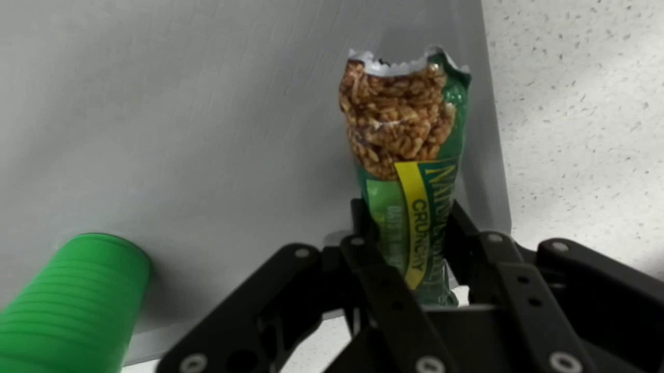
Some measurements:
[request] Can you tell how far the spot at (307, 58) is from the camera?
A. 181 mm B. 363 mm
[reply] A.
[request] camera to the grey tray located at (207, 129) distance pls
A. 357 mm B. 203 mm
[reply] B.
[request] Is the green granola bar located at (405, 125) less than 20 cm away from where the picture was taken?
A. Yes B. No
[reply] A.
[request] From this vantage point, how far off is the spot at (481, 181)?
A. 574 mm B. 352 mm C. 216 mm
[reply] C.
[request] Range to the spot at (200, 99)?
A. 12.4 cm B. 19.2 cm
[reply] B.
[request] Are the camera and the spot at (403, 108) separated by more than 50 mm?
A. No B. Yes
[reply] B.
